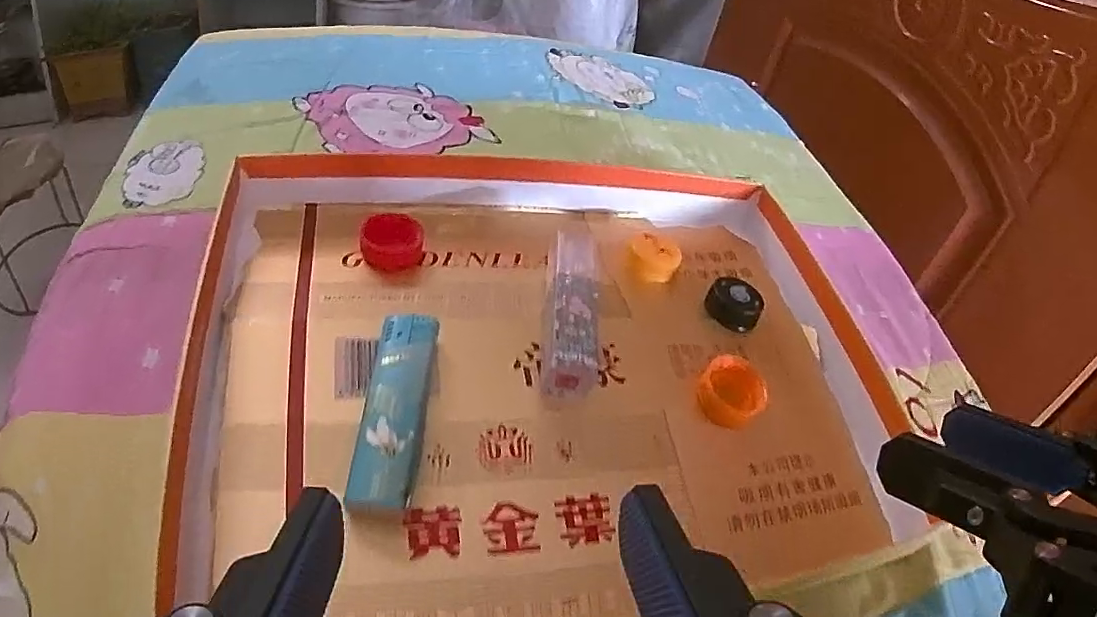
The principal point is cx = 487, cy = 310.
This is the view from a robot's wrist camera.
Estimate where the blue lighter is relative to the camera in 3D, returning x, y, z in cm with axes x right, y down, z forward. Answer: (-3.3, 2.5, 21.5)
